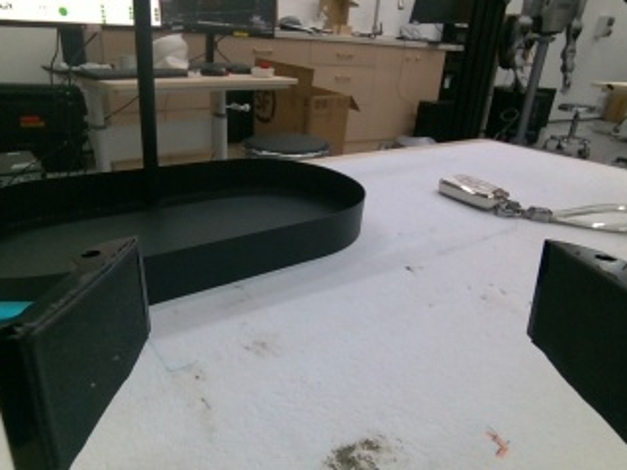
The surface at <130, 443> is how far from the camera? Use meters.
0.152 meters
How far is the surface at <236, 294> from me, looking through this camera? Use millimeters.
246 millimeters
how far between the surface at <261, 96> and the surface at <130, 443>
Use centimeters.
252.6 centimeters
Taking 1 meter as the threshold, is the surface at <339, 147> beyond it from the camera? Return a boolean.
True
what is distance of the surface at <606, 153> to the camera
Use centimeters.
378.2 centimeters
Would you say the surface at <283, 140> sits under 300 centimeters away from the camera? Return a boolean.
True
